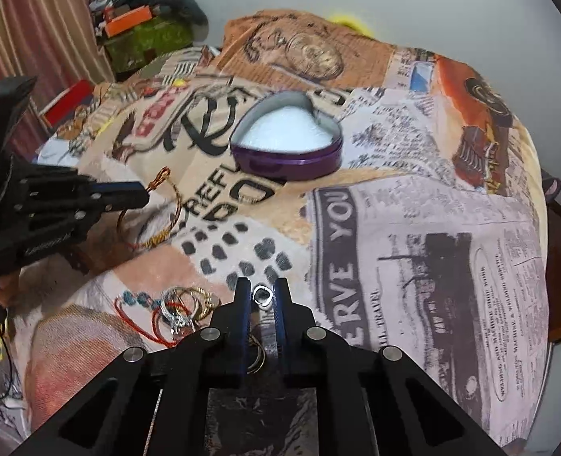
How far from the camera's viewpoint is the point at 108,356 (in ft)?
0.319

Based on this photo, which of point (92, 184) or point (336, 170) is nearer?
point (92, 184)

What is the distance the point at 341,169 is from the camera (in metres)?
0.219

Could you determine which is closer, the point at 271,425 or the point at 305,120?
the point at 271,425

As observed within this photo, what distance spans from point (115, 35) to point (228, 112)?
147.5 cm

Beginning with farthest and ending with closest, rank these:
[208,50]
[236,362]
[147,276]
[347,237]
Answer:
[208,50], [347,237], [147,276], [236,362]

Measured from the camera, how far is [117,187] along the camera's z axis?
159mm

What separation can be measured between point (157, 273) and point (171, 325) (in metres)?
0.036

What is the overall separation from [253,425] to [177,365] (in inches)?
2.37

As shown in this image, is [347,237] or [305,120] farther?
[305,120]

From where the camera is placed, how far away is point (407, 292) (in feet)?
0.453

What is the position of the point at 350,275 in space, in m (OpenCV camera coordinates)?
(0.042, 0.028, 0.143)

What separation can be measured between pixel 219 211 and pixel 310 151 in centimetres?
9.1

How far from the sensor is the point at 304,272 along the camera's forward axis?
0.461 ft

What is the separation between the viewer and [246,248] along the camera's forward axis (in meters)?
0.145

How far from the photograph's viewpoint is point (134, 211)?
0.659ft

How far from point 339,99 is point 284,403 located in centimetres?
31.3

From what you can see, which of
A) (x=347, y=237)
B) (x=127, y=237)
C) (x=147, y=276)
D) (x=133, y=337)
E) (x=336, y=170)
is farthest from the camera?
(x=336, y=170)

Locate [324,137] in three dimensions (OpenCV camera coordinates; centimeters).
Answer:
(4.1, -8.2, 21.3)

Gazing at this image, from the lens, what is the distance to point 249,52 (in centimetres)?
41.7

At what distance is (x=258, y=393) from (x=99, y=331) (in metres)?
0.096

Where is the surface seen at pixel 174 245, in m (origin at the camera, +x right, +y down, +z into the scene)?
(-0.067, 0.012, 0.148)

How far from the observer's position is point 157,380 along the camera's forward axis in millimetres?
60
